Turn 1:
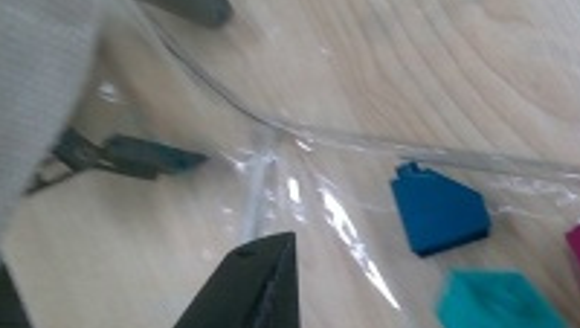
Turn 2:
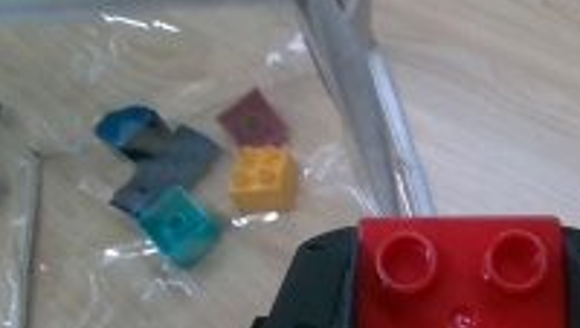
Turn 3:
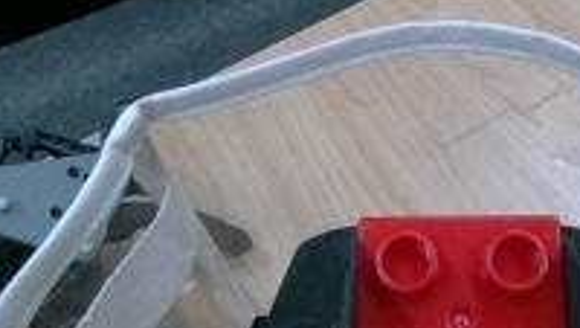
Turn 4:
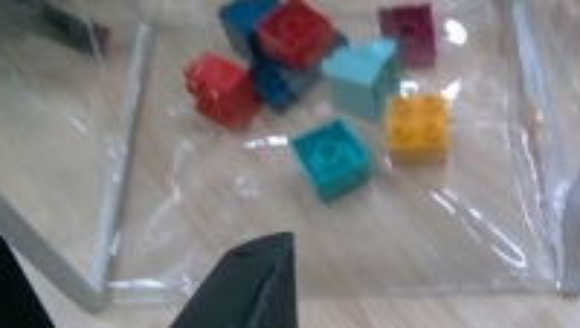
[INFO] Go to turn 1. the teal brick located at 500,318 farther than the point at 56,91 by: 3.4 inches.
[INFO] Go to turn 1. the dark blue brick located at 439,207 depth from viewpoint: 8.9 inches.
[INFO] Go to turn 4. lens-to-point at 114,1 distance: 18.3 inches.
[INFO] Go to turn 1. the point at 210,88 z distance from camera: 11.9 inches.
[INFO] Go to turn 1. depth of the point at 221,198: 11.3 inches.
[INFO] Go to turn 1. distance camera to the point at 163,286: 11.3 inches.
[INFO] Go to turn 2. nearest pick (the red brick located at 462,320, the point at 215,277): The red brick located at 462,320.
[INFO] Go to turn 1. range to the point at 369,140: 10.7 inches.
